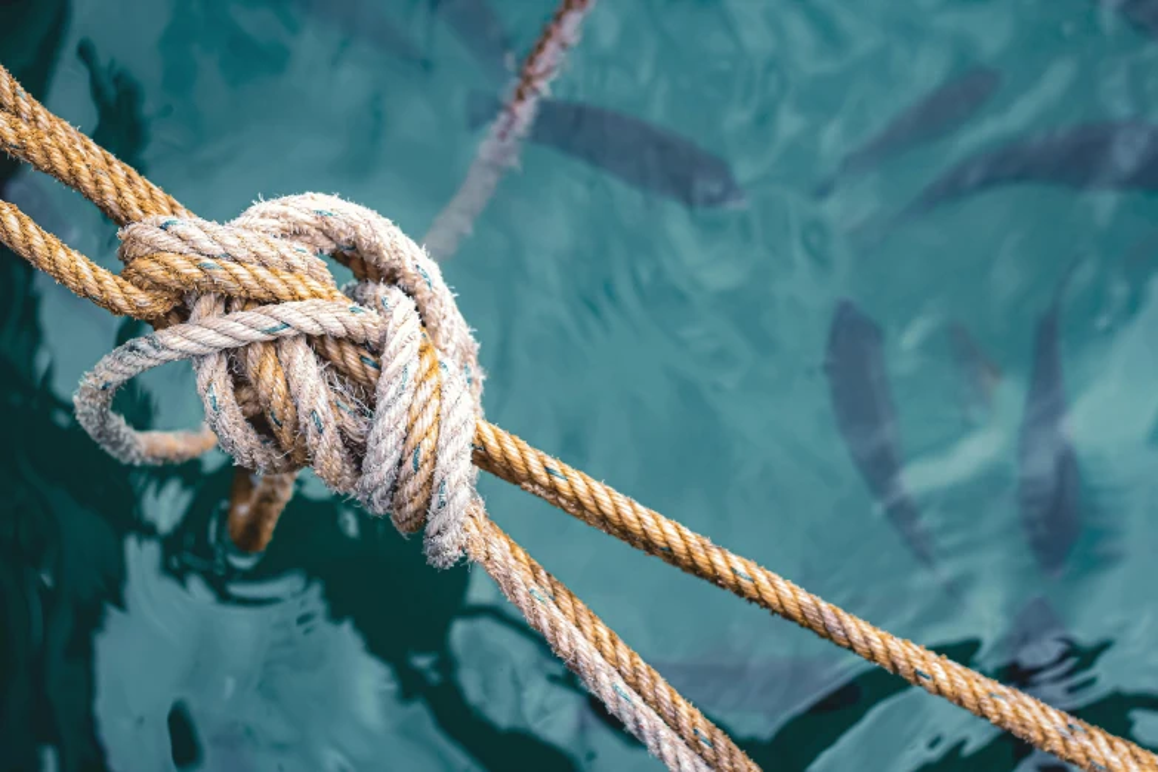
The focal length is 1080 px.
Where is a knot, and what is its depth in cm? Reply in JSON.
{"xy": [308, 360], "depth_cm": 53.8}
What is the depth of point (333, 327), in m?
0.536
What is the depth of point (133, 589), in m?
0.806
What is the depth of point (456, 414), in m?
0.541
